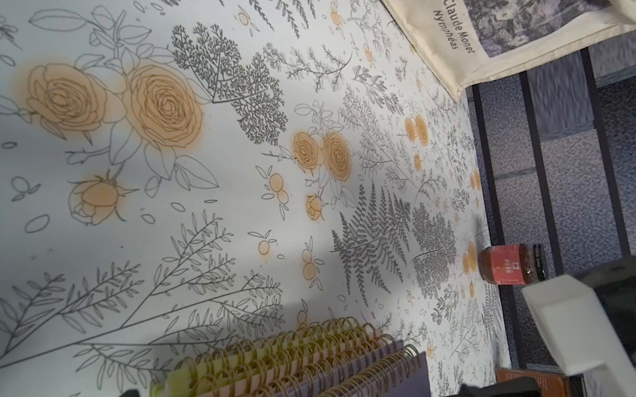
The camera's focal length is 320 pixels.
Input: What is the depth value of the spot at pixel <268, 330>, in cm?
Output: ~18.3cm
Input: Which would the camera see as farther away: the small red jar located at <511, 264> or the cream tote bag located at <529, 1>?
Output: The small red jar
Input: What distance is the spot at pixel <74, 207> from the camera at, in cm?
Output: ~12.0cm
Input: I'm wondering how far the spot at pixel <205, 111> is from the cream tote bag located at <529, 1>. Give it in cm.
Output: ~42.3cm
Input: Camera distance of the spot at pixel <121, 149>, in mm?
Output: ~138mm
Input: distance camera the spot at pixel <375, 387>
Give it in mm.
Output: ~161mm
